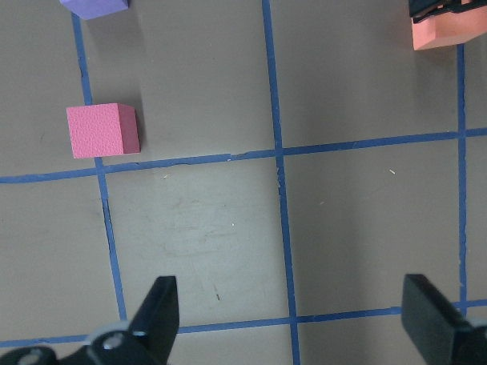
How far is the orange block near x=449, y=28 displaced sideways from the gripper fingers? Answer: right by 188 mm
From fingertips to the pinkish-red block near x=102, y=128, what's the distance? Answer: 355 mm
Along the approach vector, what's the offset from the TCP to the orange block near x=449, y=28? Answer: 296 mm
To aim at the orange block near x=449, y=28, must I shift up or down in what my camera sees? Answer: up
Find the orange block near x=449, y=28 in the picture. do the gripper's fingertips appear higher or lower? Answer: lower
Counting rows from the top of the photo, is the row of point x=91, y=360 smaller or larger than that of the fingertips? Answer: larger
